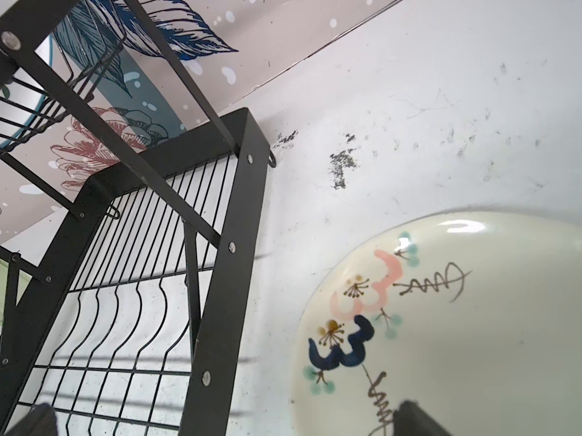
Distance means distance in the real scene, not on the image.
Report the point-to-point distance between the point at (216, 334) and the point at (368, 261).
118mm.

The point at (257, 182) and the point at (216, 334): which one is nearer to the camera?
The point at (216, 334).

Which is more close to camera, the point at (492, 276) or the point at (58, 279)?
The point at (492, 276).

